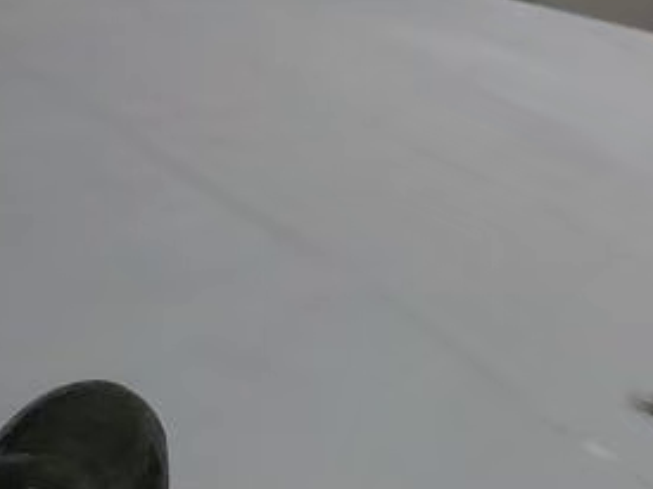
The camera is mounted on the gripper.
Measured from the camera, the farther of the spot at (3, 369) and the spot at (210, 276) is the spot at (210, 276).
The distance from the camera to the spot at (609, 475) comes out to 20.0 cm.
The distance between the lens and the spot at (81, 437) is 8.5 cm.
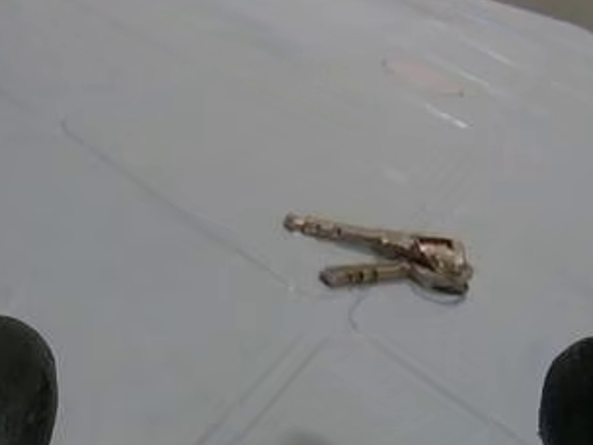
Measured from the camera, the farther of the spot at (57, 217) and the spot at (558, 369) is the spot at (57, 217).
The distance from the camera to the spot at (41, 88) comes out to 26.4 cm.
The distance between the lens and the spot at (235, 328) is 18.2 cm.
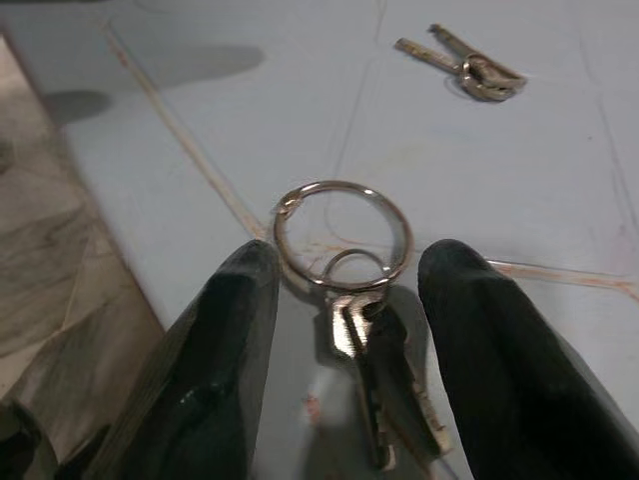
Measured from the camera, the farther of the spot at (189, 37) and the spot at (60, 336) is the spot at (60, 336).
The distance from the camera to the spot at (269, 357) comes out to 9.7 cm.
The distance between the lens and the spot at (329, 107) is 15.5 cm.
